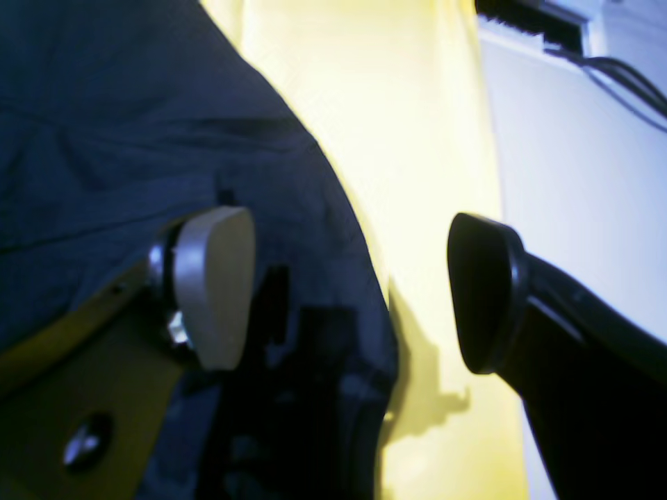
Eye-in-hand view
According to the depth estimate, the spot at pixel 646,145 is 15.5 in from the camera.
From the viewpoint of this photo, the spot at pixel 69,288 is 7.6 in away.
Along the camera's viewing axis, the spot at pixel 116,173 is 8.4 in out.
